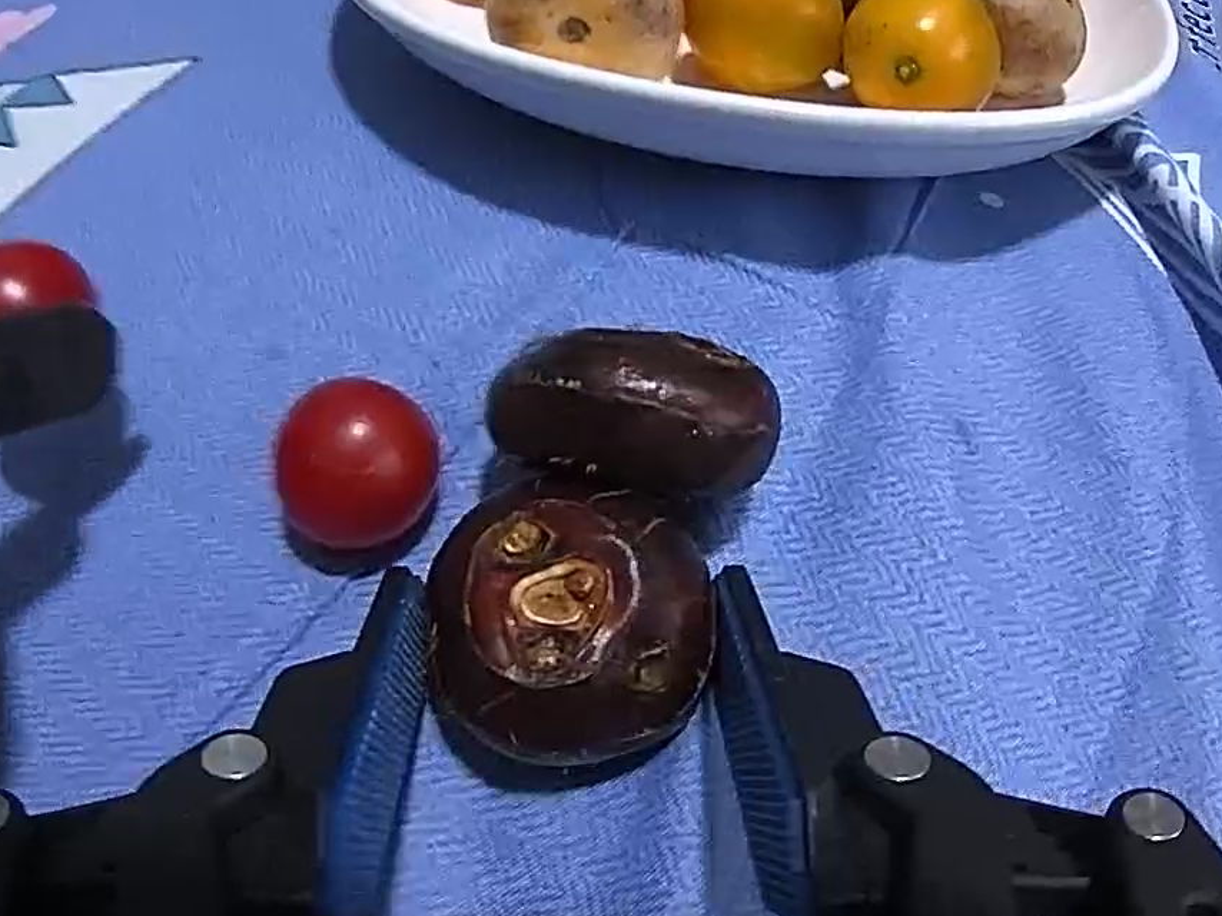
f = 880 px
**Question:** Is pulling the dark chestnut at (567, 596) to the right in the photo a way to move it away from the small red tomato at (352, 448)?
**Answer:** Yes.

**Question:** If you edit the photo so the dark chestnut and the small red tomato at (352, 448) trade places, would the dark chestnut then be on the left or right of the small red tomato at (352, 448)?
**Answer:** Left.

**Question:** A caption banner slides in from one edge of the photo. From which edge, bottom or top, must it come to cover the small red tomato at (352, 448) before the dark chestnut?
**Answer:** Top.

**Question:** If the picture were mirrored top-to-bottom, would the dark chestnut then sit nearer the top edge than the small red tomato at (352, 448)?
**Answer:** Yes.

